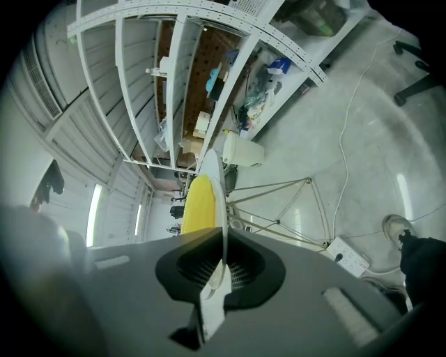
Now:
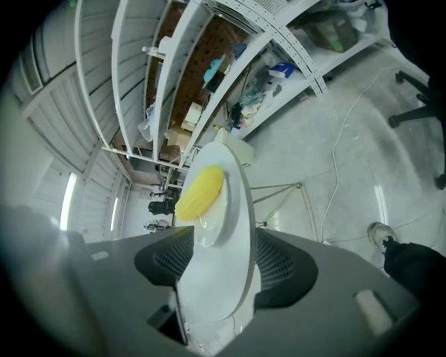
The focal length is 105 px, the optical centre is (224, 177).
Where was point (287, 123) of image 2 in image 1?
[292, 119]
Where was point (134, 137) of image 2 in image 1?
[152, 149]
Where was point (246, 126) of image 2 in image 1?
[253, 127]
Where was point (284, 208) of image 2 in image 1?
[296, 204]
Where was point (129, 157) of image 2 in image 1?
[149, 167]
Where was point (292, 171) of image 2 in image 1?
[301, 167]
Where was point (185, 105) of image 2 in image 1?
[194, 114]
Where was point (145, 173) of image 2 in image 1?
[165, 181]
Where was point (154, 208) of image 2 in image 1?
[175, 213]
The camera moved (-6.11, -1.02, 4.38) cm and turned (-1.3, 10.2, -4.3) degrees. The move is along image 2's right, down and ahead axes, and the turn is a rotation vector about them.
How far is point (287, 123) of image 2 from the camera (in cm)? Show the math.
Same point in image 1: (292, 119)
Lens distortion: too large to triangulate
Estimated depth ≈ 73.1 cm
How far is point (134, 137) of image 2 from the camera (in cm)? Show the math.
Same point in image 1: (152, 149)
Lens distortion: too large to triangulate
Estimated depth ≈ 119.9 cm
